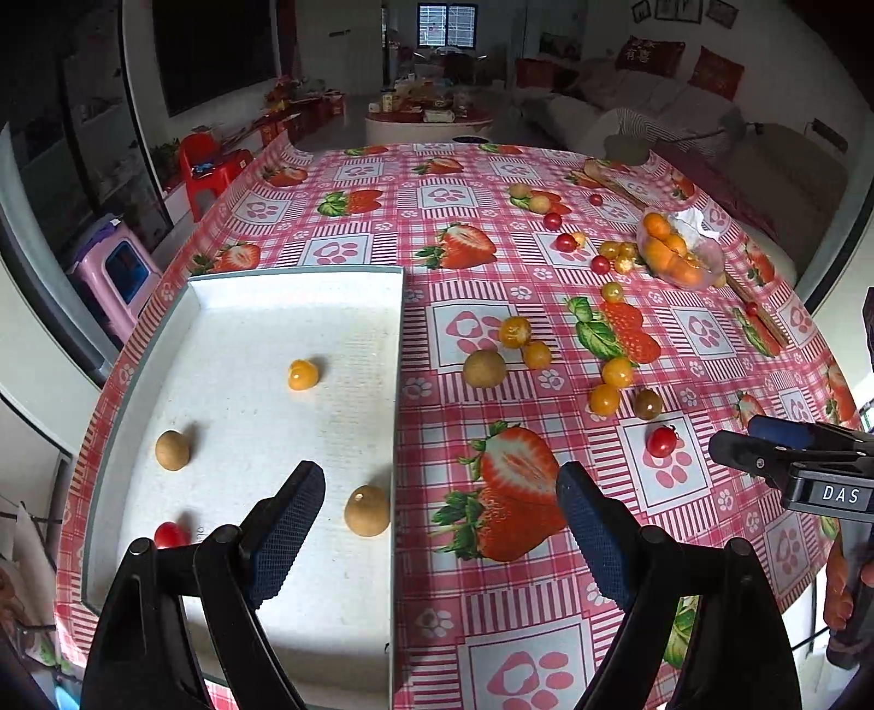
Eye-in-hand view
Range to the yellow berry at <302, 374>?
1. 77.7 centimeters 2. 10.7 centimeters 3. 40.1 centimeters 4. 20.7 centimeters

4. 20.7 centimeters

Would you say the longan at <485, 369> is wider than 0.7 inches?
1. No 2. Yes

2. Yes

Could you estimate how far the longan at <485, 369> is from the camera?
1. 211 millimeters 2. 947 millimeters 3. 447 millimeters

1. 211 millimeters

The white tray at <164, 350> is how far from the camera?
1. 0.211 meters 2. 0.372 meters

1. 0.211 meters

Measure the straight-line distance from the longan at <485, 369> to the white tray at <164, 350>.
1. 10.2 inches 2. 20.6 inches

1. 10.2 inches

